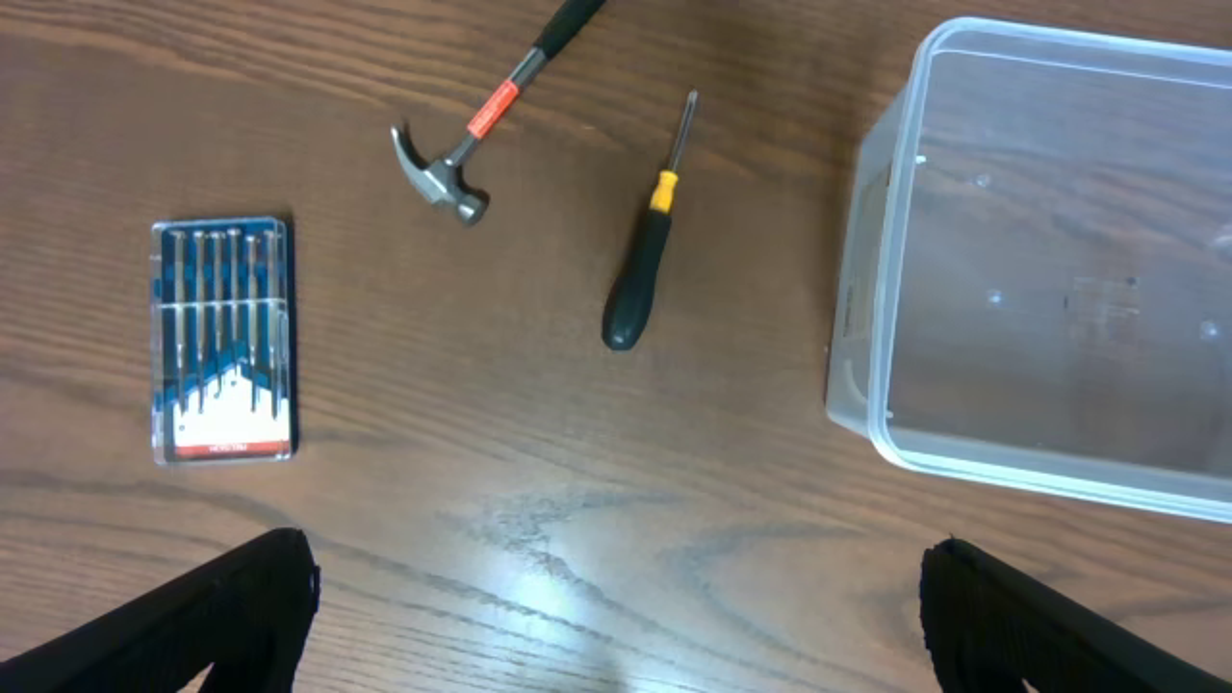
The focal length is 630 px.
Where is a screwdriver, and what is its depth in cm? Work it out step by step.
Location: (626, 316)
Edge pixels: (615, 348), (696, 106)
Apparent size = √((696 − 615)² + (348 − 106)²) = 255 px
Physical size ≈ 14.4 cm
Depth = focal length × physical size / apparent size = 630 × 14.4 / 255 = 35.6 cm
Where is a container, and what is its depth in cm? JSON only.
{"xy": [1032, 345], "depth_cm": 34.0}
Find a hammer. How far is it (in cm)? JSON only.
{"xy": [434, 176], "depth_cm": 34.3}
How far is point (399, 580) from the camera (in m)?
0.337
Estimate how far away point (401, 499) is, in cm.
33.9
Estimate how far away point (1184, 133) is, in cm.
31.6
